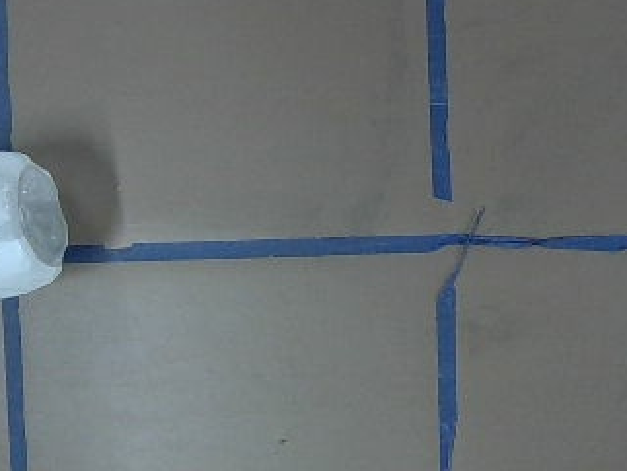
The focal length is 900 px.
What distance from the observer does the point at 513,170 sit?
0.49 metres

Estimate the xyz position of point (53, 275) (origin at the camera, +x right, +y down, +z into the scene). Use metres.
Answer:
(-0.133, 0.021, 0.481)

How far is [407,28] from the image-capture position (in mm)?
490

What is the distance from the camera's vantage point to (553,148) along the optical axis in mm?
485

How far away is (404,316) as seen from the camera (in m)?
0.50

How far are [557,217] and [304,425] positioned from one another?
183 millimetres

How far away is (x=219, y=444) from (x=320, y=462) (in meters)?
0.06

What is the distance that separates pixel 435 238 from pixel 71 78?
21.9 centimetres

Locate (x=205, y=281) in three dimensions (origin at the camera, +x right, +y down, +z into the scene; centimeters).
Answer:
(-6.0, 2.5, 51.1)

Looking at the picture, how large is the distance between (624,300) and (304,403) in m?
0.19

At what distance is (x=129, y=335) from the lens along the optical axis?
0.52 m

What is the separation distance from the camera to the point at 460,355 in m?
0.50

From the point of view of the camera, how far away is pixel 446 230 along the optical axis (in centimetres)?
49.5

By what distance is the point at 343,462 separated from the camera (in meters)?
0.51

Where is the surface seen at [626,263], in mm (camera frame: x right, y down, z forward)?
(172, 16, 485)

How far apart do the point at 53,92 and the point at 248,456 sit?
0.23 m

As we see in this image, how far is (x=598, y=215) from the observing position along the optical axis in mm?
485

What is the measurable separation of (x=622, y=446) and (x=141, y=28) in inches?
13.89
